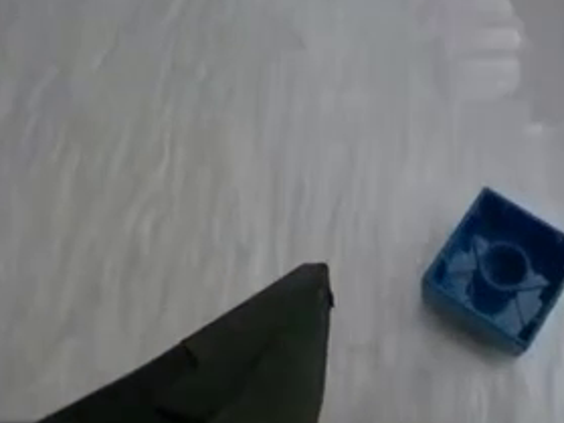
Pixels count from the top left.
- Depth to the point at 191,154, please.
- 0.228 meters
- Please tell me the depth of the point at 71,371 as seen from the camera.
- 0.208 meters
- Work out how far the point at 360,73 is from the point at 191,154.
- 0.064 meters
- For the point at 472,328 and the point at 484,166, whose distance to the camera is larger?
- the point at 484,166
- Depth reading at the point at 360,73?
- 0.228 meters
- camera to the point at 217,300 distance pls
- 0.207 meters
